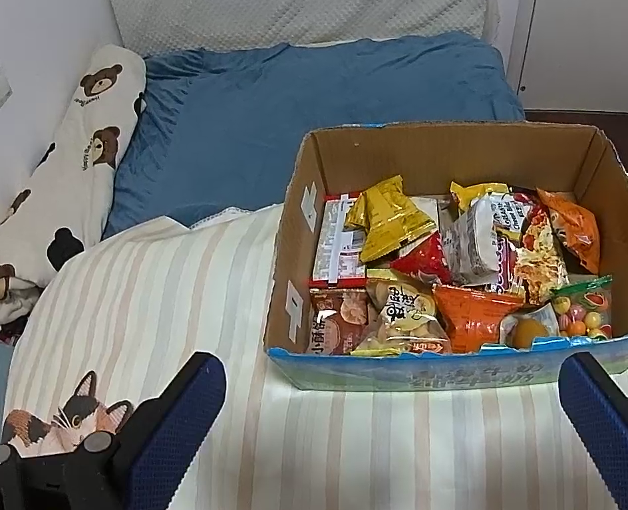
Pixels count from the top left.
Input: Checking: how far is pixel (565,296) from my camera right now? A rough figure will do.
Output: 33 centimeters.
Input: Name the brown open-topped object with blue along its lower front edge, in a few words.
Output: A cardboard box
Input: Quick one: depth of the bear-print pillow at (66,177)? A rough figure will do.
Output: 105 centimeters.
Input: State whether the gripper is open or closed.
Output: The gripper is open.
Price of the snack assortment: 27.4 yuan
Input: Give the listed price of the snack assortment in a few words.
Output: 27.4 yuan
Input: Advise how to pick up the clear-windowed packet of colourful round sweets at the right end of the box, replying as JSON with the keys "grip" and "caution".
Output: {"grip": "pinch the packet gently by its top edge and lift straight up", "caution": "avoid squeezing hard, as the thin wrapper could tear and spill the contents"}
